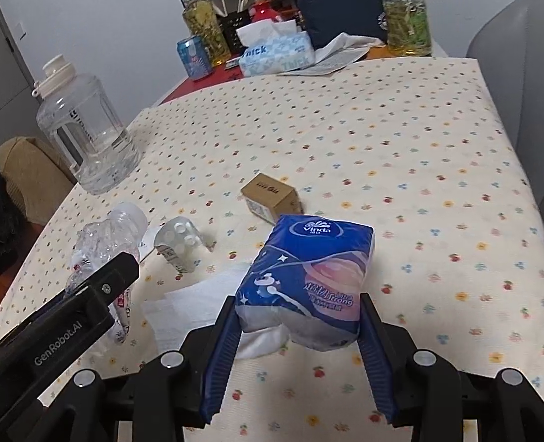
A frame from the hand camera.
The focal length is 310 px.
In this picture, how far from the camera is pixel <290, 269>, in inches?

Somewhere near 4.9 in.

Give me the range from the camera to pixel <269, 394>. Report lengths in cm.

I'd say 17.4 cm.

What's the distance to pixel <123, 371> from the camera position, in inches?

About 8.4 in.

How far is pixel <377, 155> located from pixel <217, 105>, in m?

They're about 0.339 m apart.

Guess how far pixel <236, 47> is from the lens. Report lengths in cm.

About 78.5 cm from the camera.

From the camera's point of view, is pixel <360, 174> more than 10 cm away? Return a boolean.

True

